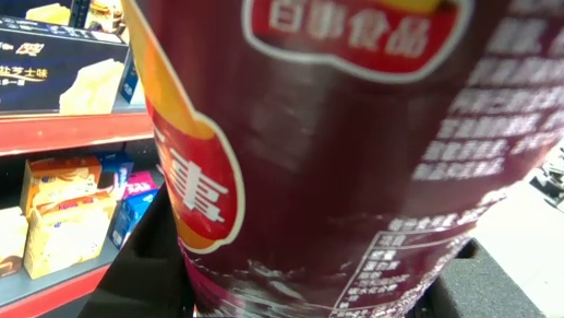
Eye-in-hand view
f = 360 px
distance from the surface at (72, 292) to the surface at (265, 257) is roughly 78 cm
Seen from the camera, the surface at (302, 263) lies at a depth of 6 cm.
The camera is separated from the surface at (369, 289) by 7 cm.
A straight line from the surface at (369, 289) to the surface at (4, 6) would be 56 cm long.
